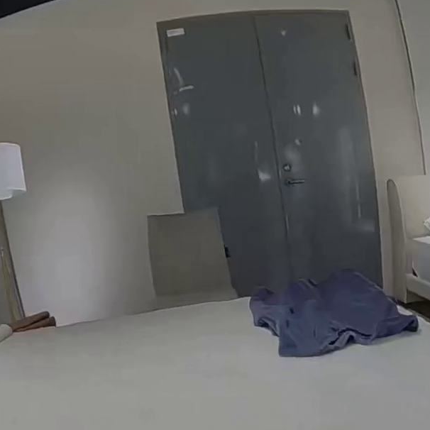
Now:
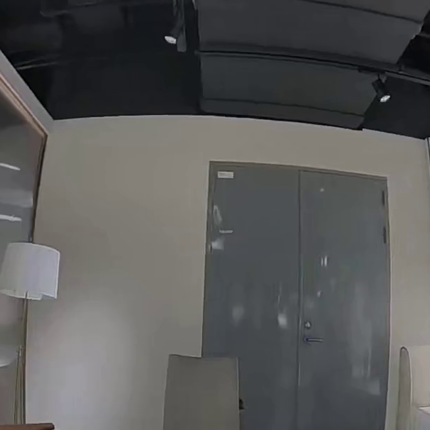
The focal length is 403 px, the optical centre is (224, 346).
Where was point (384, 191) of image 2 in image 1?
[348, 24]
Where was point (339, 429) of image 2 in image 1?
[335, 269]
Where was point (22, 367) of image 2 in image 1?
[9, 267]
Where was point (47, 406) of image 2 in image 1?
[39, 295]
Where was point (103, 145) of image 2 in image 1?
[43, 33]
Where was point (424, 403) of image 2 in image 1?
[417, 233]
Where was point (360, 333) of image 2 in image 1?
[342, 170]
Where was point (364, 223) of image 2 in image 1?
[331, 58]
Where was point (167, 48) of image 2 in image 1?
out of view
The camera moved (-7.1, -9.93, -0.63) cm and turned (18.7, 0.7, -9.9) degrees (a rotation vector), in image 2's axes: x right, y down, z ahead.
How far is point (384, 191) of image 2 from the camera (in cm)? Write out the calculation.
Same point in image 1: (348, 24)
Lens distortion: too large to triangulate
Depth by eye ≈ 297.7 cm
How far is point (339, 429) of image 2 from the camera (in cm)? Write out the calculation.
Same point in image 1: (335, 269)
Lens distortion: too large to triangulate
Depth by eye ≈ 297.4 cm
